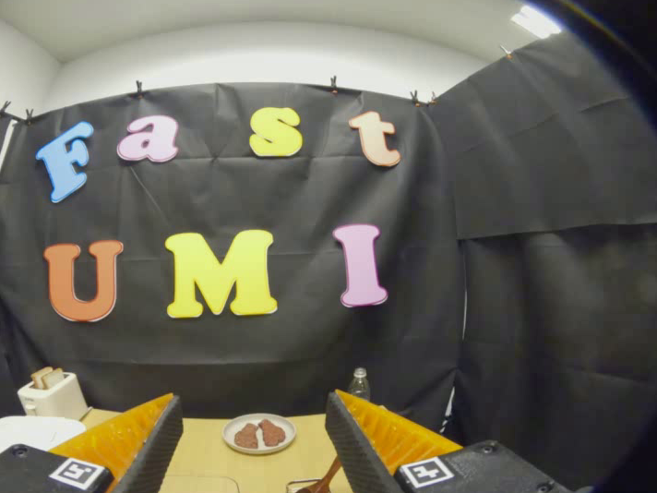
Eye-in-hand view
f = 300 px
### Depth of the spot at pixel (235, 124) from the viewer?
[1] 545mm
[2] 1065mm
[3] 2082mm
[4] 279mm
2

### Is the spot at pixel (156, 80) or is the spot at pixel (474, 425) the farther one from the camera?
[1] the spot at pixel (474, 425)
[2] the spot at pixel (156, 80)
2

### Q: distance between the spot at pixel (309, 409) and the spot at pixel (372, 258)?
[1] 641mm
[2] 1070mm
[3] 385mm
1

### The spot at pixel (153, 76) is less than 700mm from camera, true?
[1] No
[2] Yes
1

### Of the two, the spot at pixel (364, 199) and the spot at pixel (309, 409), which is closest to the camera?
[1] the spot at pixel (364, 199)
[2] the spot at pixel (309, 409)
2

